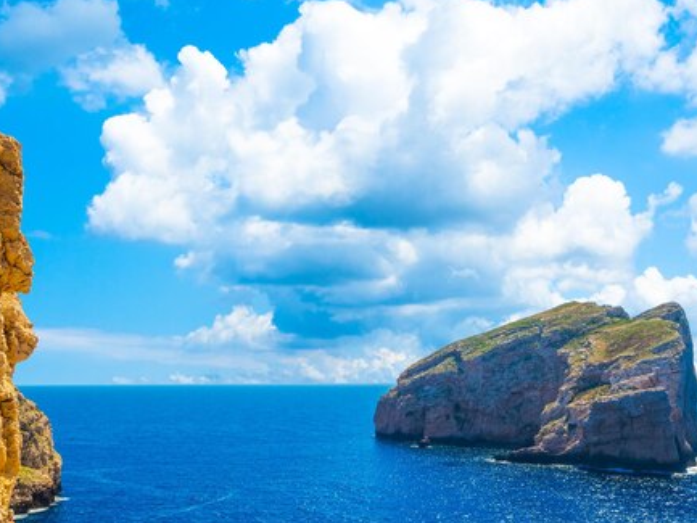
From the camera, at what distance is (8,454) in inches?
1288

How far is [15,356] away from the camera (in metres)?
35.8

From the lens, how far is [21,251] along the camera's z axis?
113 feet

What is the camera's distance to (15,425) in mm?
33015

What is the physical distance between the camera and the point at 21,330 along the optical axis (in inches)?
1441

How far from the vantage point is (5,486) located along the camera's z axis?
3146cm

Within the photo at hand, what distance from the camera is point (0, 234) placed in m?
33.5

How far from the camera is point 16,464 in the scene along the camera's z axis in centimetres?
3310
